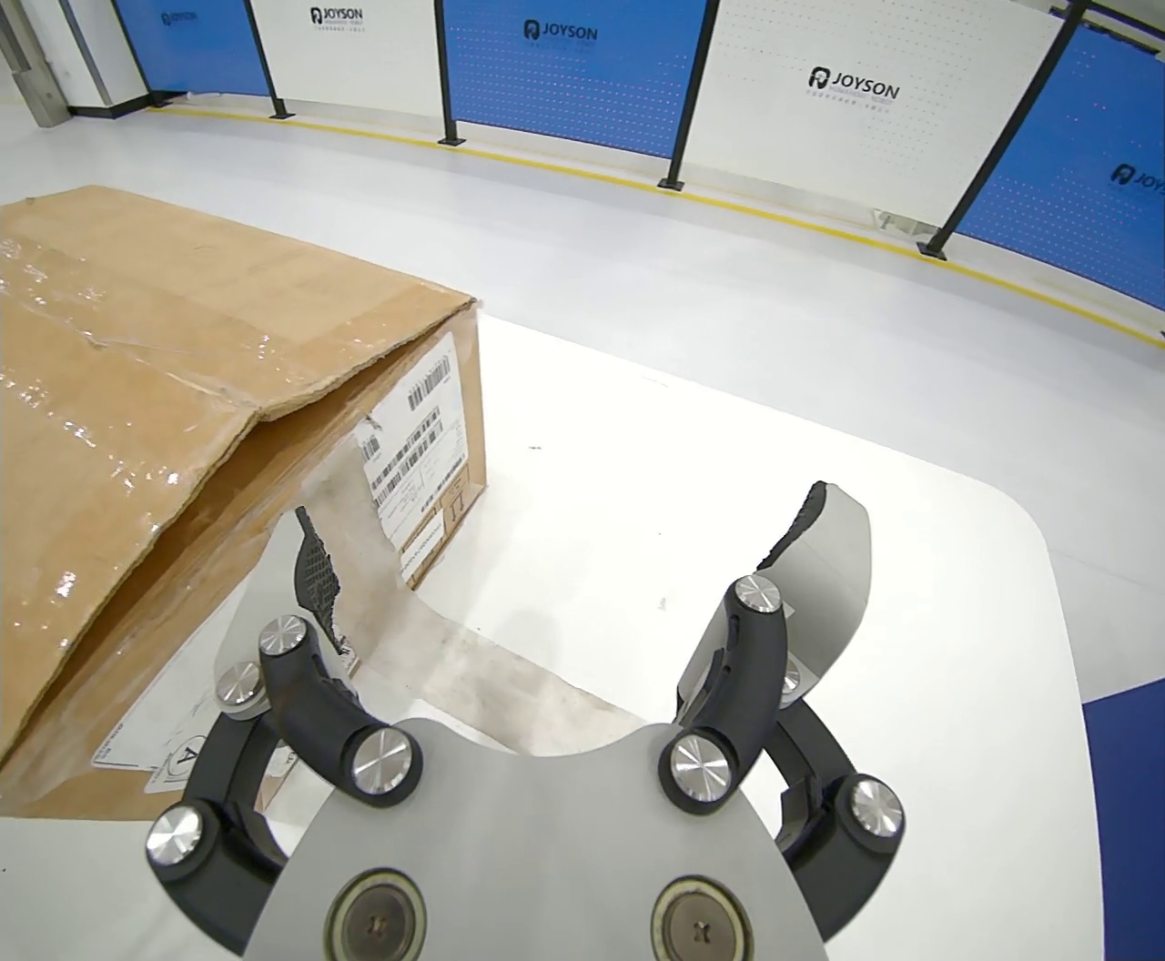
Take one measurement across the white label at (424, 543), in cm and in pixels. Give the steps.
Physical span ≈ 3.8 cm
Opposite edges: (401, 570), (443, 522)
Apparent span = √((443 − 401)² + (570 − 522)²) = 64 px
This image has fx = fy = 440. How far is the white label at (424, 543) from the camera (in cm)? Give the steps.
Depth = focal length × physical span ÷ apparent span = 440 × 3.8 ÷ 64 = 26.1 cm
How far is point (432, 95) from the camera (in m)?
2.580
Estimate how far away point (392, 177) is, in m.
2.315
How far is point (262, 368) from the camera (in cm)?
15.4
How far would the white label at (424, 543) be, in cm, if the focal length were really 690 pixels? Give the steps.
Depth = focal length × physical span ÷ apparent span = 690 × 3.8 ÷ 64 = 41.0 cm
